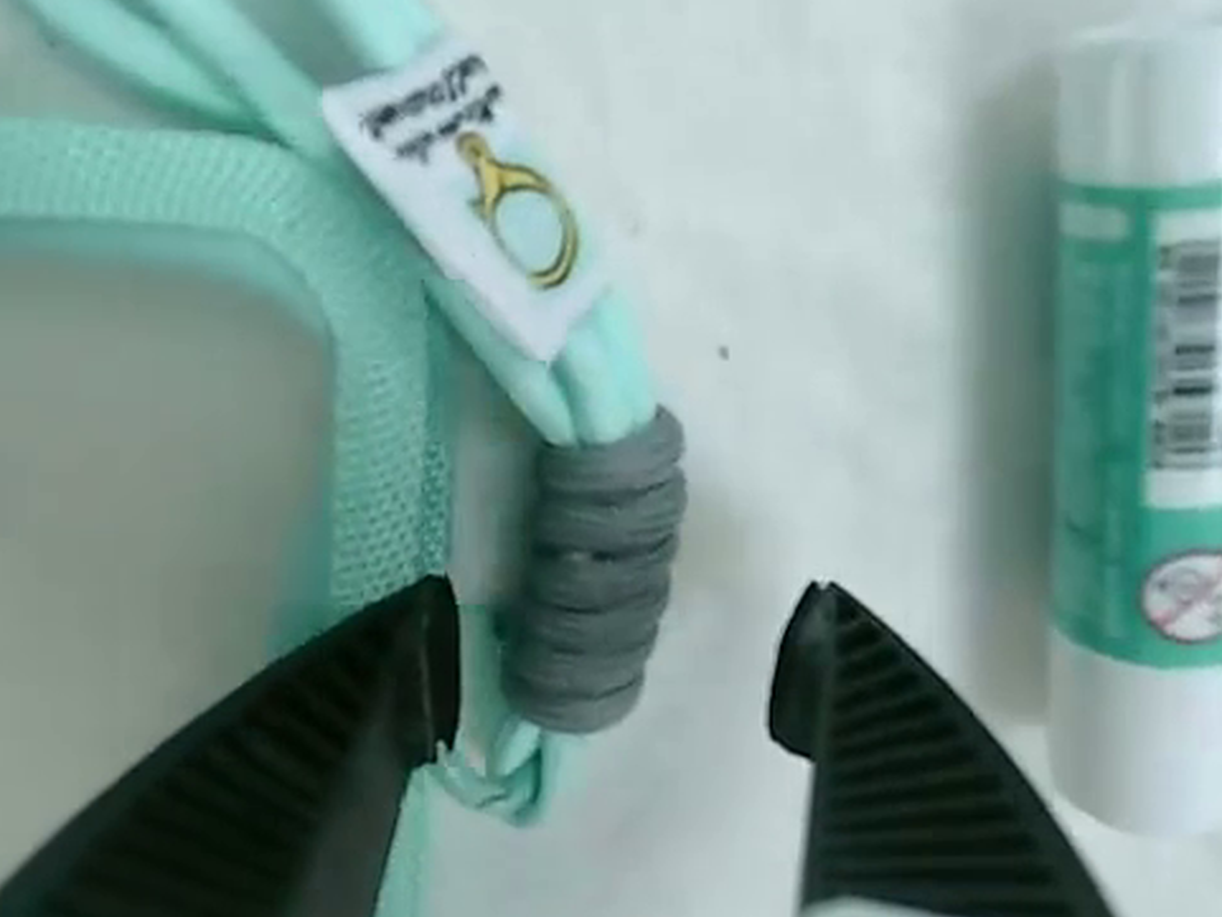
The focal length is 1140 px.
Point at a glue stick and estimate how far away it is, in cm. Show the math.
Location: (1172, 417)
Edge pixels: (1167, 834), (1178, 26)
Span in pixels = sqrt((1178 - 1167)^2 + (834 - 26)^2) = 808 px
True span ≈ 8.7 cm
Depth = focal length * true span / span in pixels = 1140 * 8.7 / 808 = 12.3 cm
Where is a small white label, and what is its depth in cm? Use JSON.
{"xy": [463, 189], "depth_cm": 11.8}
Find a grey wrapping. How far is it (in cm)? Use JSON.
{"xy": [593, 570], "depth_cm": 13.0}
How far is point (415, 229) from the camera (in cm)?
11.7
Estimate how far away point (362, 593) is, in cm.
14.1
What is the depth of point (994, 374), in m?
0.135
